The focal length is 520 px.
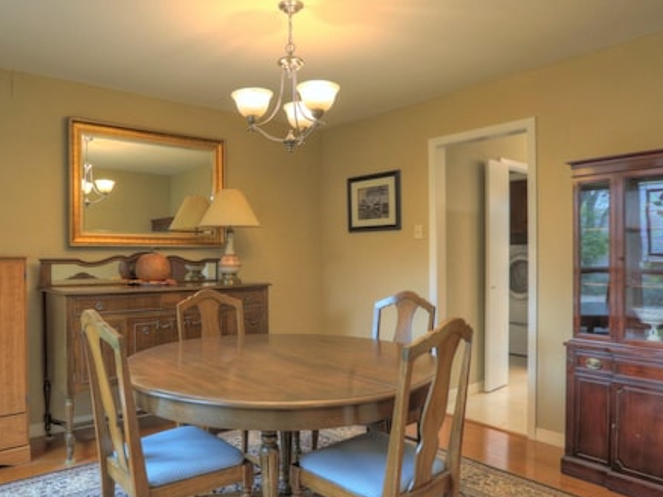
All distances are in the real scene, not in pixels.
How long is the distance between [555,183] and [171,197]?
8.53ft

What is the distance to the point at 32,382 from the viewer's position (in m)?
3.11

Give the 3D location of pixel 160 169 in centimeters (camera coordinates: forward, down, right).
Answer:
(373, -58, -127)

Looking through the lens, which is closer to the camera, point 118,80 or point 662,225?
point 662,225

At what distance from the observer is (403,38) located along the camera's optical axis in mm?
2813

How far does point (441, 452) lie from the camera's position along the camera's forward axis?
310cm

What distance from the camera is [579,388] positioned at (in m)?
2.84

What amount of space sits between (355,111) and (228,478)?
3143 millimetres

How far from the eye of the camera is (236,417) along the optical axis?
1.59 meters

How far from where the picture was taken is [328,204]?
476cm

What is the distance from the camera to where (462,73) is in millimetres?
3419

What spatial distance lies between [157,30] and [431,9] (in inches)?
53.1

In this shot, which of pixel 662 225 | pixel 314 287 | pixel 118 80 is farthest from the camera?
pixel 314 287

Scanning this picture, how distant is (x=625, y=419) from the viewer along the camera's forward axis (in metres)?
2.67

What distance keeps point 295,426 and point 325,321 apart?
10.5 ft

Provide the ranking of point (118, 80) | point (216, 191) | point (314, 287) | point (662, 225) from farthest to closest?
point (314, 287)
point (216, 191)
point (118, 80)
point (662, 225)

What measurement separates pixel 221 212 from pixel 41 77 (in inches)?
56.1

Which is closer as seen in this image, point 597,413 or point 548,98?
point 597,413

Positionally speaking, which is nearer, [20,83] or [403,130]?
[20,83]

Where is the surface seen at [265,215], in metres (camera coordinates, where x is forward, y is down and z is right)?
(4.37, -0.28, -0.57)

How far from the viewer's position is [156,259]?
11.3ft

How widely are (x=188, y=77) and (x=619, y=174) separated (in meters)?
2.53

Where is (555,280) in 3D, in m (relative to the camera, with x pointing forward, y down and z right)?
(3.35, 0.20, 1.36)
